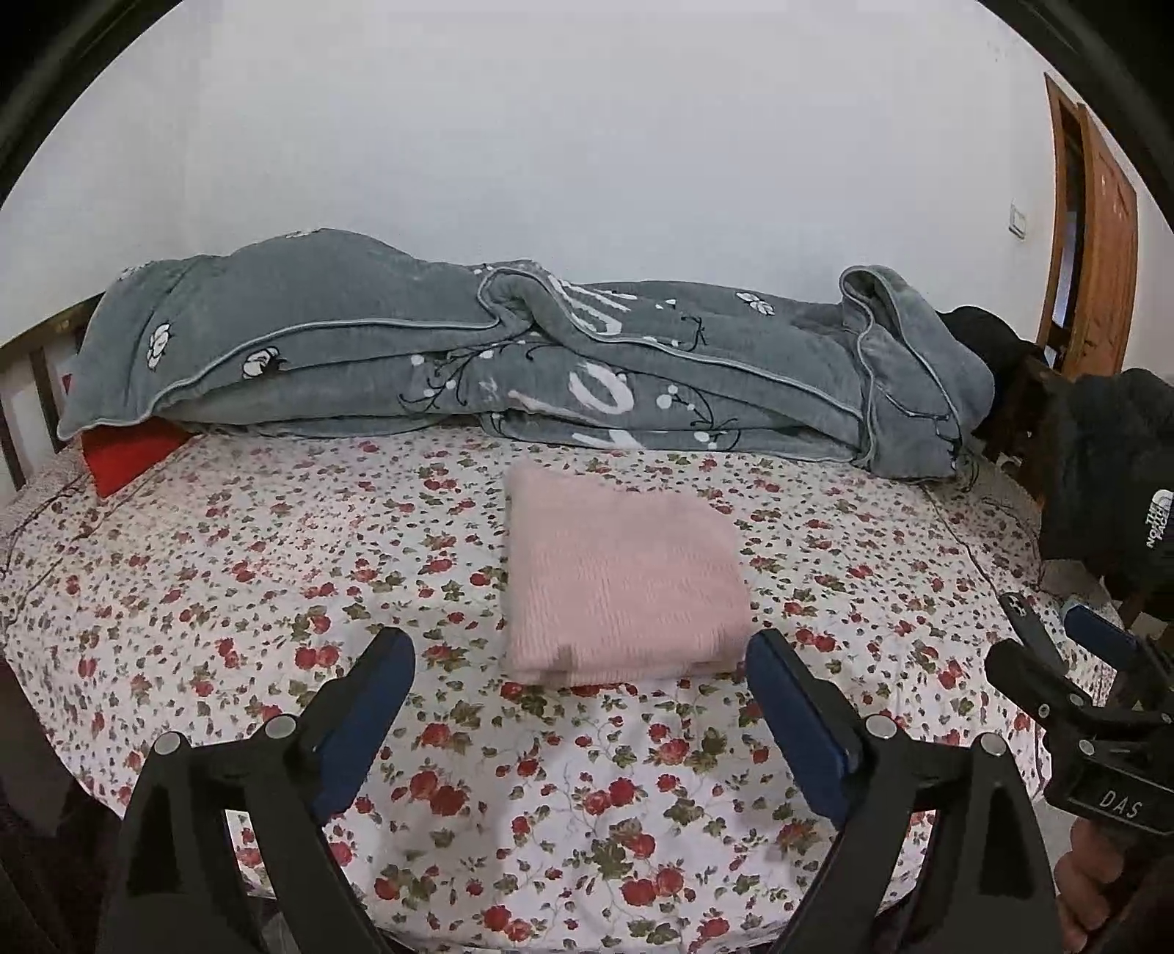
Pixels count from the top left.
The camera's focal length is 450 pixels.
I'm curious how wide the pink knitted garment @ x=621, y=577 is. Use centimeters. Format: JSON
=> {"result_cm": 18.8}
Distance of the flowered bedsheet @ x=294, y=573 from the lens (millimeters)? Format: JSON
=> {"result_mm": 384}
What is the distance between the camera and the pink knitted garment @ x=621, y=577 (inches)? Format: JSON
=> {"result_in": 13.4}
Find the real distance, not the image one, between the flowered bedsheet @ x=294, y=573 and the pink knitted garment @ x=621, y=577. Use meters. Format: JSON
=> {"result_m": 0.320}
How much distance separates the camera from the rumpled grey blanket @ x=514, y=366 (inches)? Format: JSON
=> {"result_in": 23.3}
